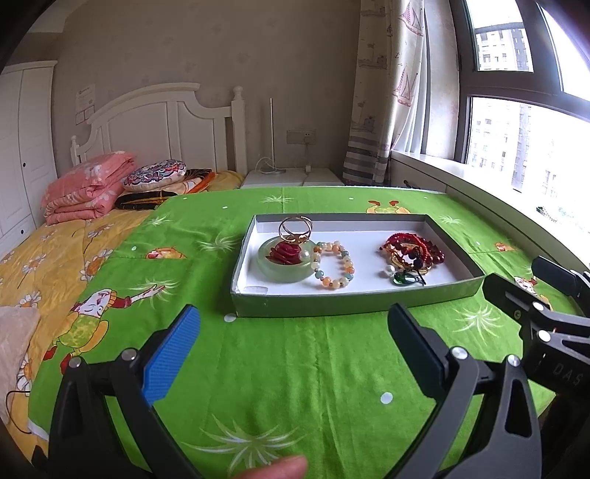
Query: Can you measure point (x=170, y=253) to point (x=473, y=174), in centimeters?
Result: 94.5cm
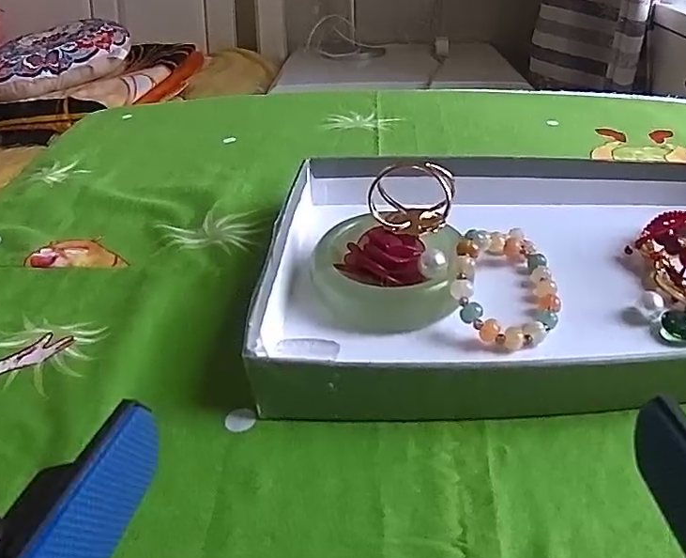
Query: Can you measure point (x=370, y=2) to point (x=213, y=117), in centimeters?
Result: 99.4cm
